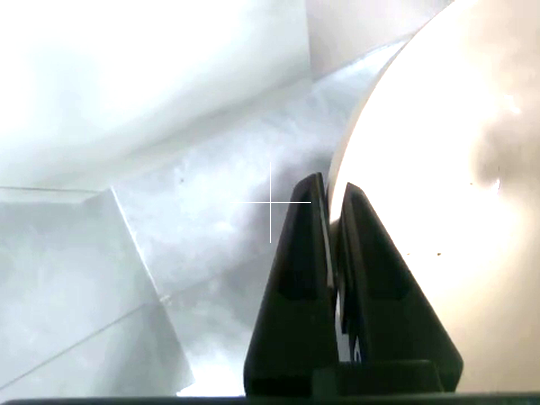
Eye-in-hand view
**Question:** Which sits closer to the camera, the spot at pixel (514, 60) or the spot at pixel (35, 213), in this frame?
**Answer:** The spot at pixel (514, 60)

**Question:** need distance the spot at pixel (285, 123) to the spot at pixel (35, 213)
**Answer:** 16.8 in

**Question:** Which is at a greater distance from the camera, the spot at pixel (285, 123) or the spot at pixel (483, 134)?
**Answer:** The spot at pixel (285, 123)

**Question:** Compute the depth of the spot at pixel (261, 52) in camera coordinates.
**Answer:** 16.2 in

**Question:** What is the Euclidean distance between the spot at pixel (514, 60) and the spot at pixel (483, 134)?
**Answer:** 1.4 in

